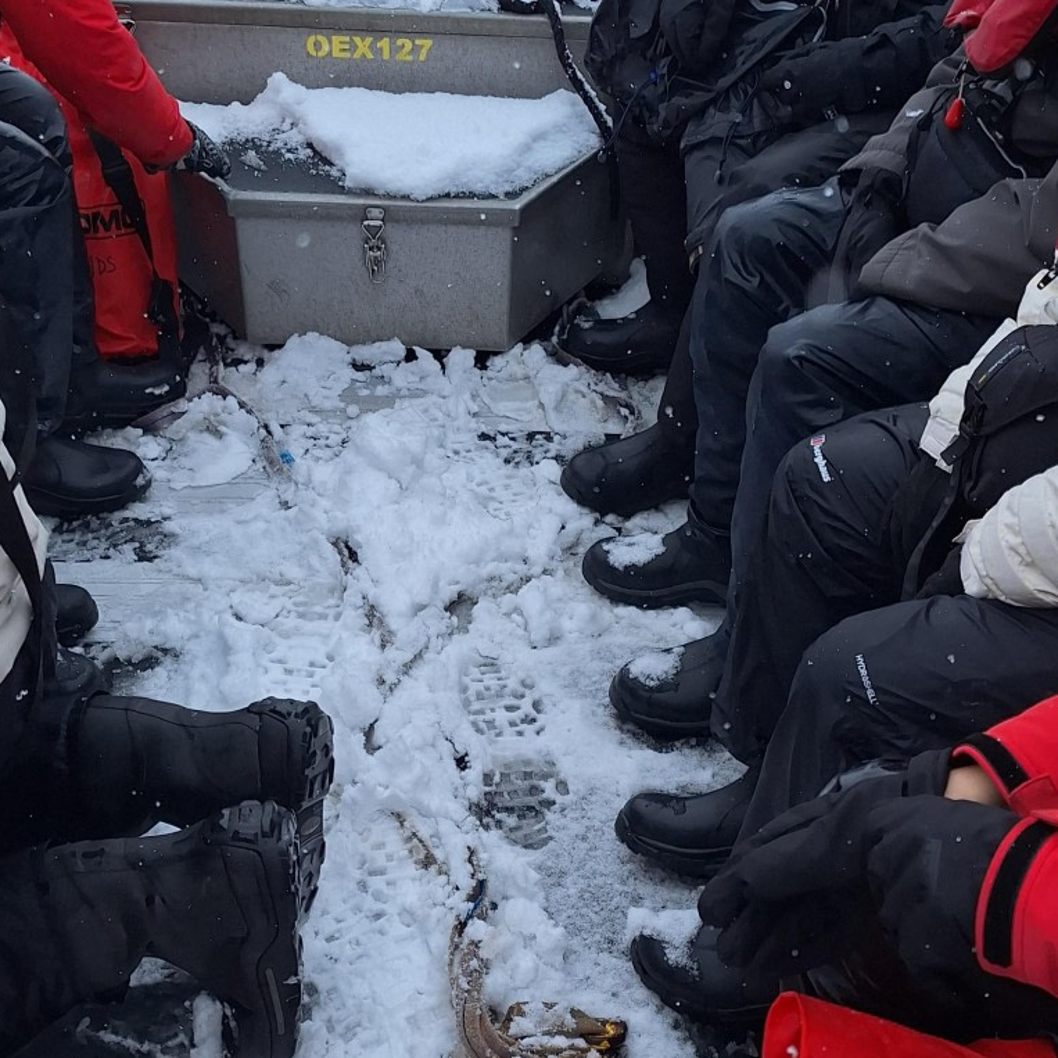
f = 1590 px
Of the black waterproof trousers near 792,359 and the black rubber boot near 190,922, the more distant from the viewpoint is the black waterproof trousers.
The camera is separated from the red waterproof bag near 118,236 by 8 ft.
